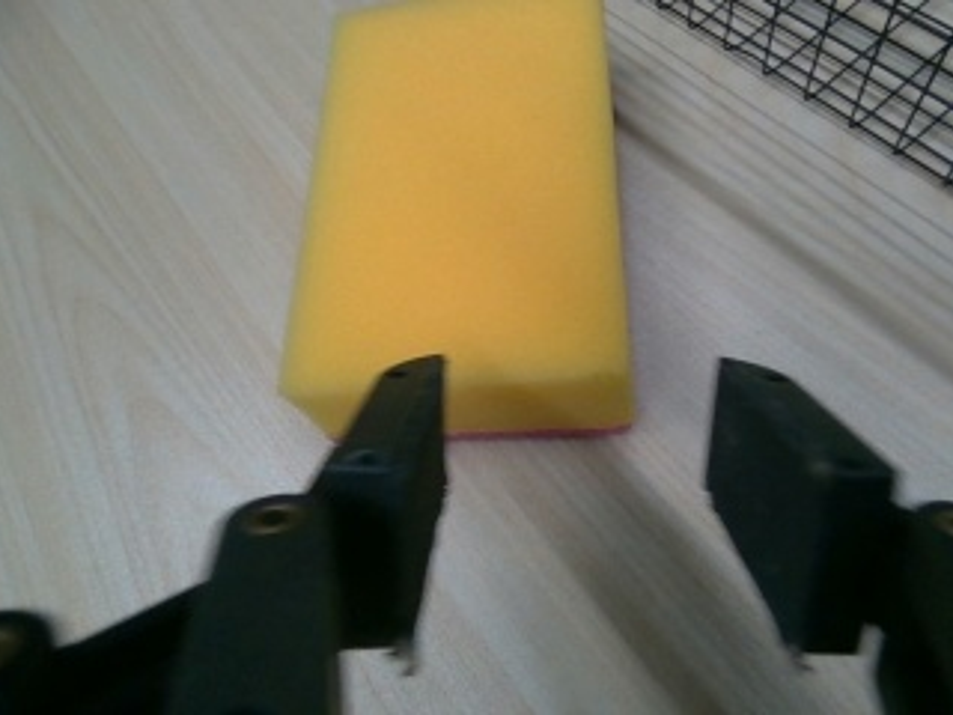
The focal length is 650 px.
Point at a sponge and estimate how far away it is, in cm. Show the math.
Pixel: (466, 210)
Endpoints: (308, 219), (618, 215)
Size in the image = sqrt((618 - 308)^2 + (219 - 215)^2) = 310 px
True size ≈ 6.7 cm
Distance from the camera = focal length * true size / size in the image = 650 * 6.7 / 310 = 14.0 cm
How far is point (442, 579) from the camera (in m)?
0.137
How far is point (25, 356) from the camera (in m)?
0.182
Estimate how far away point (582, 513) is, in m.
0.137
